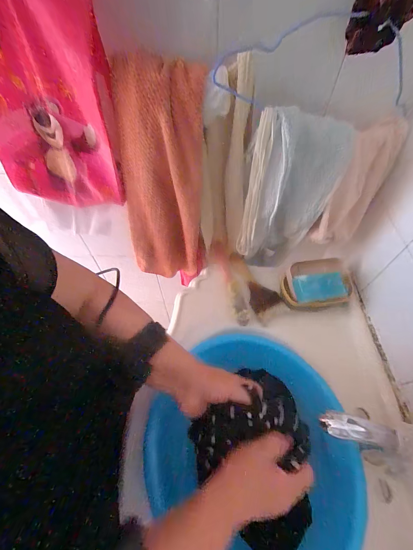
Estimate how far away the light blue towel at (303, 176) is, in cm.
48.1
